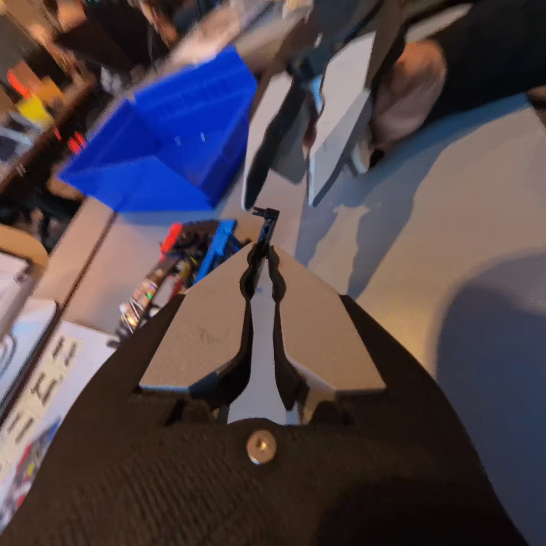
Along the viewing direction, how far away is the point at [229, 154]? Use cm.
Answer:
32.8
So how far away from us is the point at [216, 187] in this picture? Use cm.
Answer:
32.6
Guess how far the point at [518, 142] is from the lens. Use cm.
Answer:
21.4
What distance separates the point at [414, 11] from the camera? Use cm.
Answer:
33.3
